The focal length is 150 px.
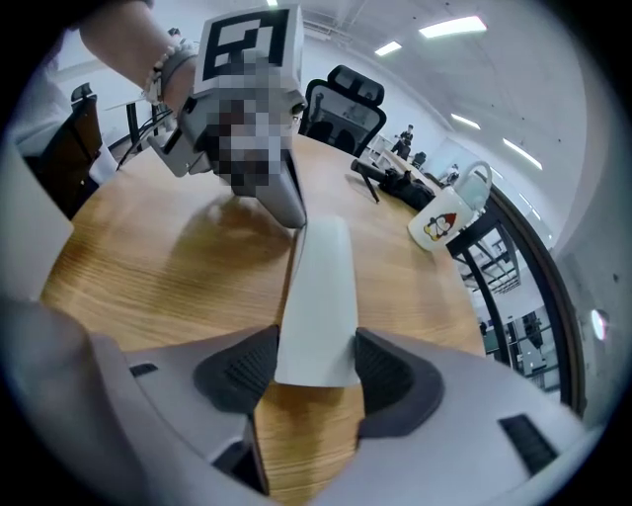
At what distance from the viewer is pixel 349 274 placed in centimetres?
14.5

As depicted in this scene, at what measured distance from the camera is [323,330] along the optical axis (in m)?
0.11

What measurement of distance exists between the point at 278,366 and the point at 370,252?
18.3 centimetres

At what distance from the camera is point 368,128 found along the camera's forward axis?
755mm

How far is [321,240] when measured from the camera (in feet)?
0.51

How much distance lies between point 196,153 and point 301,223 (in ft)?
0.39

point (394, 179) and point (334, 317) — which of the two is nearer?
point (334, 317)

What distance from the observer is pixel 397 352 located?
2.49 inches

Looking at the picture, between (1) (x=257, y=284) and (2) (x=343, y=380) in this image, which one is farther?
(1) (x=257, y=284)

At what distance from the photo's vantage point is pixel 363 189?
345 mm

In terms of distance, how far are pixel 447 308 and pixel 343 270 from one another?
0.809 ft

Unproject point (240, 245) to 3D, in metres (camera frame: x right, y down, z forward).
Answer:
(-0.080, -0.008, 0.144)

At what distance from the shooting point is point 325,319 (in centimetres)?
11.4

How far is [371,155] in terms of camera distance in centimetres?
365.1

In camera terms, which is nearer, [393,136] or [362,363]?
[362,363]

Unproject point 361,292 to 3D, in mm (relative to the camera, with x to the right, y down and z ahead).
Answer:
(52, 46, 168)

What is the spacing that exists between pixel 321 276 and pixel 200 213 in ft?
0.51
